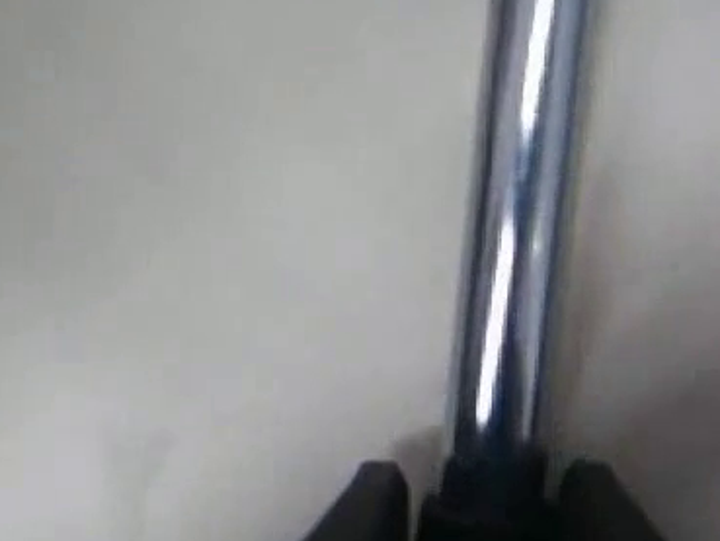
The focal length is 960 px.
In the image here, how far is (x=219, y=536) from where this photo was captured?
14.1cm

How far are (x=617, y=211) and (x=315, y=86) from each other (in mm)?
44

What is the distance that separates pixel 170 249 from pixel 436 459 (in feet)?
0.157

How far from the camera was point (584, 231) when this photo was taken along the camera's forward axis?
4.80 inches

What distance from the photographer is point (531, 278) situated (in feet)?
0.378

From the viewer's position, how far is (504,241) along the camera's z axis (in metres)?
0.116

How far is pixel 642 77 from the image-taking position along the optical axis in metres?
0.119

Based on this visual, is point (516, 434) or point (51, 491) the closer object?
point (516, 434)

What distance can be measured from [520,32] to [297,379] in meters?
0.056

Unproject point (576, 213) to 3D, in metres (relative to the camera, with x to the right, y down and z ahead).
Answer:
(0.027, -0.007, 0.120)

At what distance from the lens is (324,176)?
0.435 ft

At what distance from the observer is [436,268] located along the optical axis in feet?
0.422

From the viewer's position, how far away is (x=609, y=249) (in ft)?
0.397

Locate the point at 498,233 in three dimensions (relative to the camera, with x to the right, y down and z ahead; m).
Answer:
(0.017, -0.005, 0.116)

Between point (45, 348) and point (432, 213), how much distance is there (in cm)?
6.1

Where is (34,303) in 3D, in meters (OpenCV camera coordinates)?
(-0.047, 0.005, 0.147)

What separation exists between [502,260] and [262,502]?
5.1cm

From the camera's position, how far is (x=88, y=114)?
0.142 m

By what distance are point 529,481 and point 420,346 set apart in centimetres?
2.5
